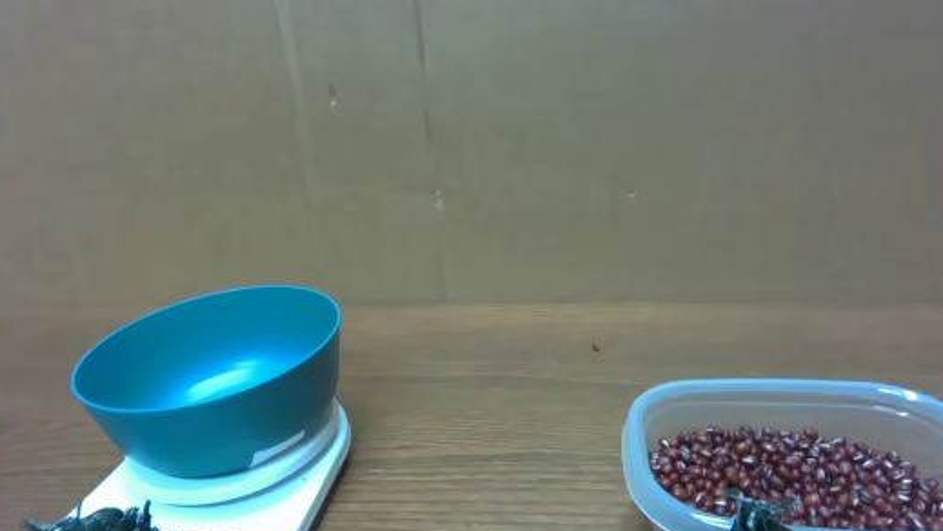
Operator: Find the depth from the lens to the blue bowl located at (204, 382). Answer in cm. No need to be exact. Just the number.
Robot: 44
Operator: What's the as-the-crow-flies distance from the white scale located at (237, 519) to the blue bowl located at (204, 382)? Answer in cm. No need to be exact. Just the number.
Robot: 14
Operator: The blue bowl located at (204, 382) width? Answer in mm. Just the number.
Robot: 139
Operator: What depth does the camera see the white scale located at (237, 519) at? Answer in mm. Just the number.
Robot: 341
